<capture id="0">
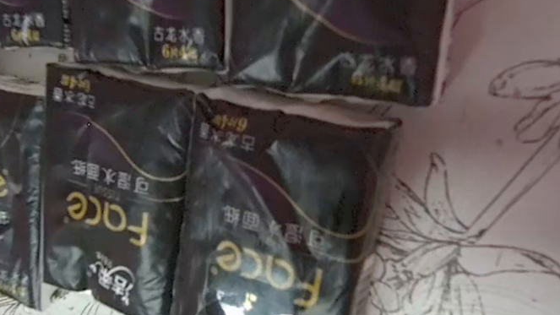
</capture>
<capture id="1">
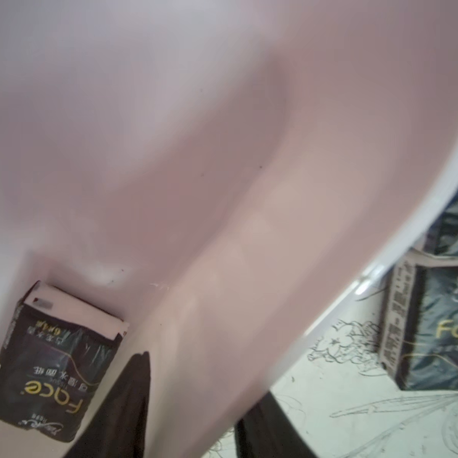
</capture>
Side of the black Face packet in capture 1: left.
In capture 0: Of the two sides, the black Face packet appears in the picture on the left.
